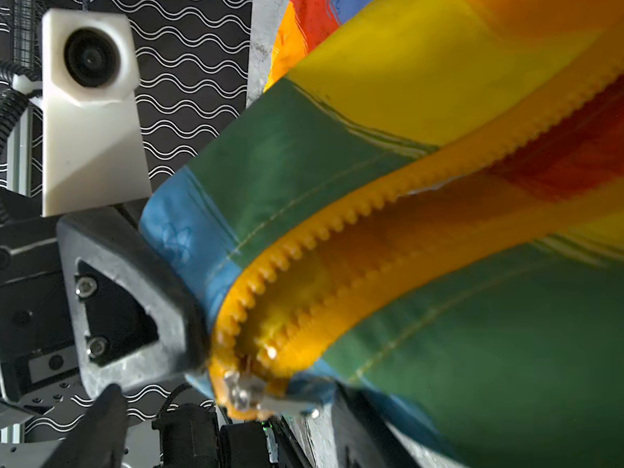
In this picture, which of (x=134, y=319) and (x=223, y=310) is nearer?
(x=223, y=310)

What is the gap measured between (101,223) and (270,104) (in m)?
0.069

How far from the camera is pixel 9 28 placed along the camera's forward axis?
0.456 m

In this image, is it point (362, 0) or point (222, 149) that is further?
point (362, 0)

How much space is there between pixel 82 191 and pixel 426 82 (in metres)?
0.139

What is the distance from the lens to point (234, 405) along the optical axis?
0.084 meters

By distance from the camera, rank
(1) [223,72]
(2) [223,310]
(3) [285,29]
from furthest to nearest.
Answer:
(1) [223,72], (3) [285,29], (2) [223,310]

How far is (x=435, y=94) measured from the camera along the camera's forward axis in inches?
4.03

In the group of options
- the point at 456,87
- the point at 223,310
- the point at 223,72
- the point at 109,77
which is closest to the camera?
the point at 223,310

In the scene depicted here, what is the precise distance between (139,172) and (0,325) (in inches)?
3.17

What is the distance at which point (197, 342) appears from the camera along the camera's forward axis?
0.080 metres

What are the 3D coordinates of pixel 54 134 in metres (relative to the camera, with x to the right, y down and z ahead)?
(-0.105, -0.038, 0.123)

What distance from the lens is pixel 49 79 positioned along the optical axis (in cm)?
11.2

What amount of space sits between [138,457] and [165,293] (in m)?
0.384

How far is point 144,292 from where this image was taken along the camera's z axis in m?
0.089

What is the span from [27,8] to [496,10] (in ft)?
2.231

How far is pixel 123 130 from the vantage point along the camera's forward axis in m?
0.141

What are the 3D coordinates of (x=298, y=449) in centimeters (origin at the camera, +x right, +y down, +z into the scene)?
(-2.1, 22.3, 42.4)

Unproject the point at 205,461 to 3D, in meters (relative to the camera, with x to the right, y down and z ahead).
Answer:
(-0.120, 0.234, 0.395)

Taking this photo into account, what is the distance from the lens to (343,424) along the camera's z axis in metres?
0.094

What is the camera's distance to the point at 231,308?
7.7 centimetres

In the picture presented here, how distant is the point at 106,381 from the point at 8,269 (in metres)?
0.053

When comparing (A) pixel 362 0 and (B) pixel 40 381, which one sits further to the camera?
(A) pixel 362 0
